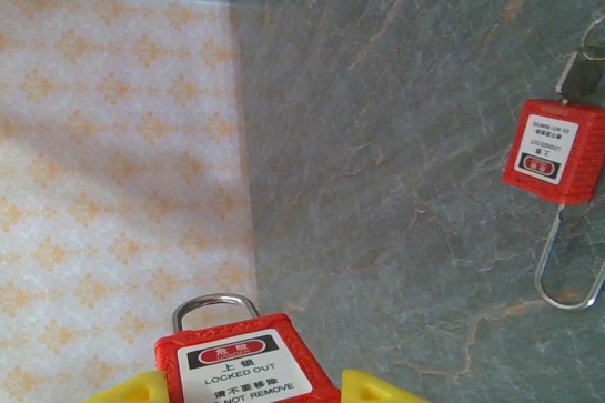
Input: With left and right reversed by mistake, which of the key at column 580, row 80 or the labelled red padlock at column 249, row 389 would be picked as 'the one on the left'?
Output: the key
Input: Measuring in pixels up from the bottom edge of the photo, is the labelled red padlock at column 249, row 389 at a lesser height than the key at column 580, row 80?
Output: yes
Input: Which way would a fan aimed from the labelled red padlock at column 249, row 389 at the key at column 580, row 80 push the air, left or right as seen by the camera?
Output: right
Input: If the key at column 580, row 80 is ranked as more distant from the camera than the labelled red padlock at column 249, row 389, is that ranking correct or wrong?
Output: correct
